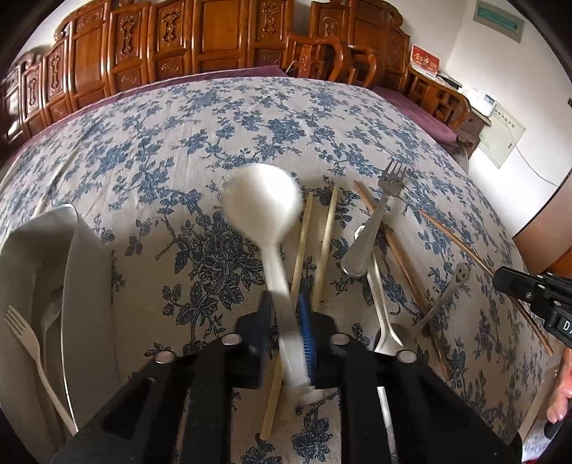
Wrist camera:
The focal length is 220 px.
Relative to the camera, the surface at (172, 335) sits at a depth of 11.6 cm.
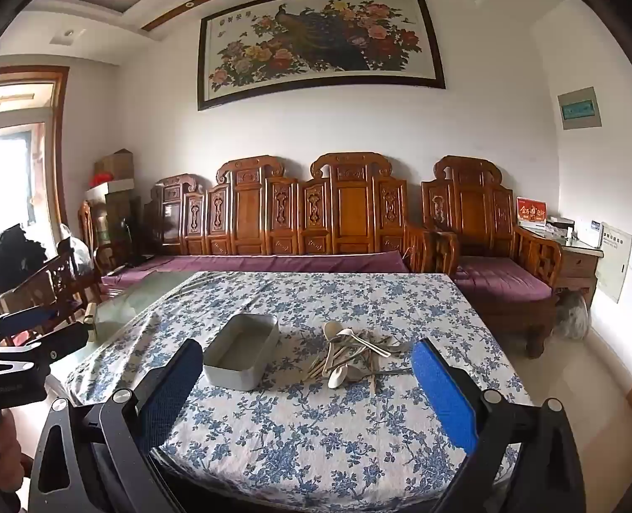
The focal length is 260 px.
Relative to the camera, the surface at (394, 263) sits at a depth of 137.1 cm.
